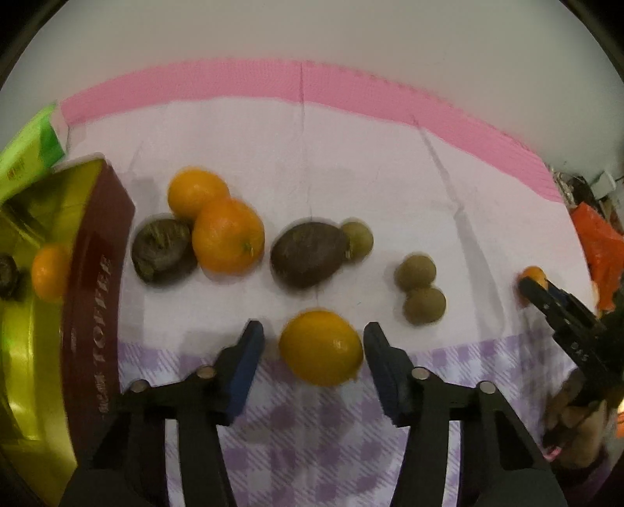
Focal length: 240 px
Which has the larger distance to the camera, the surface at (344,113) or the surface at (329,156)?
the surface at (344,113)
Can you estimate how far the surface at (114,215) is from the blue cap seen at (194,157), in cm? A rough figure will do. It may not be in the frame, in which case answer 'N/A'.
N/A
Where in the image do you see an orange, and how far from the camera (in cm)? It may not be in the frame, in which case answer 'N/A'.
(320,347), 10 cm
